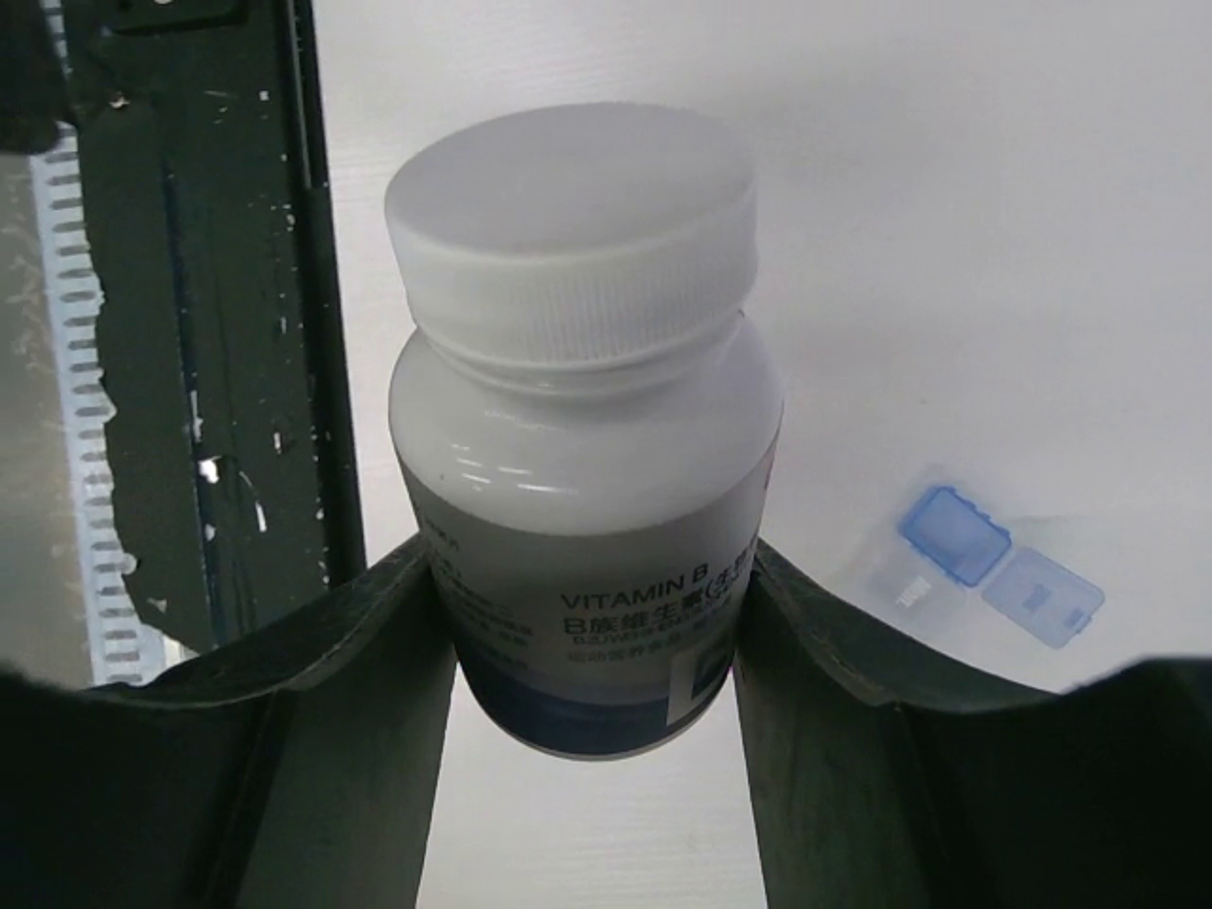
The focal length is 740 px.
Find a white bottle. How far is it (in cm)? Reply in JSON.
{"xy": [588, 396], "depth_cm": 7.6}
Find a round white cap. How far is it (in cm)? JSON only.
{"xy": [578, 235], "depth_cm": 6.8}
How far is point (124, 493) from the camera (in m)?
0.353
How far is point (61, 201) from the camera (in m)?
0.348
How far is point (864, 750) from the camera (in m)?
0.064
